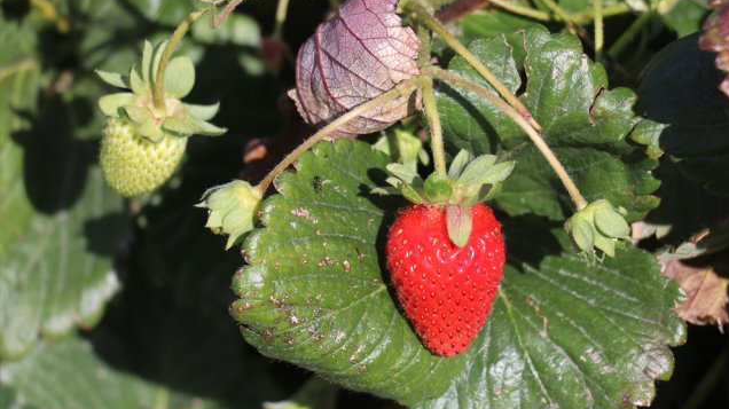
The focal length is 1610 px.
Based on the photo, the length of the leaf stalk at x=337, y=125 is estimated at 4.4 cm.
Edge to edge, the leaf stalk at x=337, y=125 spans 0.2 cm.
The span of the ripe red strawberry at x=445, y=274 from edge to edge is 2.5 cm.
